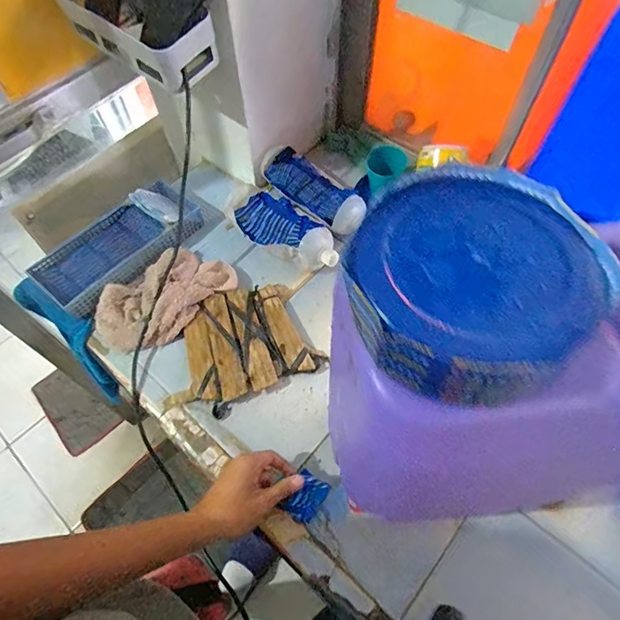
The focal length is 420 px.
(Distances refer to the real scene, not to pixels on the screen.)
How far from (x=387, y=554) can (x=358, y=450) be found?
129mm

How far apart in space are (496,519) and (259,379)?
1.197 ft

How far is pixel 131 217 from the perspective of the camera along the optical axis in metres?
0.78

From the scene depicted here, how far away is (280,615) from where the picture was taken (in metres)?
1.19

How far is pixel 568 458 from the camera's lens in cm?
51.4

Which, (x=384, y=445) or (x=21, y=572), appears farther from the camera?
(x=384, y=445)

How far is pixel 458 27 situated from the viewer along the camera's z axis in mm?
636

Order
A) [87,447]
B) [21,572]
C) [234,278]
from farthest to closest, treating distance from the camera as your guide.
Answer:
[87,447]
[234,278]
[21,572]

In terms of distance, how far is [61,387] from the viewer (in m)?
1.53

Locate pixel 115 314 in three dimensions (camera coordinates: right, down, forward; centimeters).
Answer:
(-31.8, 0.7, 68.7)

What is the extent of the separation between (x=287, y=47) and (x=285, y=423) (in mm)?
642

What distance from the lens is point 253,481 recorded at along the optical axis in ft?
1.61

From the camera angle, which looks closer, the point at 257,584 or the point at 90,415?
the point at 257,584

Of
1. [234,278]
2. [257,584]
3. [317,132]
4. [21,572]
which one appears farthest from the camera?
[257,584]

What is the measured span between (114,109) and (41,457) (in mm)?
1259

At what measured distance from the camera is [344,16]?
73.2cm

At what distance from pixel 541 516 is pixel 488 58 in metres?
0.71

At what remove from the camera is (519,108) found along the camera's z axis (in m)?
0.64

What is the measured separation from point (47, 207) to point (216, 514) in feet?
2.32

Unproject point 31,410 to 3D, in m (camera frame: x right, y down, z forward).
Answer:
(-1.089, 0.394, 1.649)

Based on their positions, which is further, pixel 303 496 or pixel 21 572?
pixel 303 496

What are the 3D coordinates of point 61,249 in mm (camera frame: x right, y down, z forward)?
(-438, -107, 741)

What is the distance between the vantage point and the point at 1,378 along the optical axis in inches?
65.45
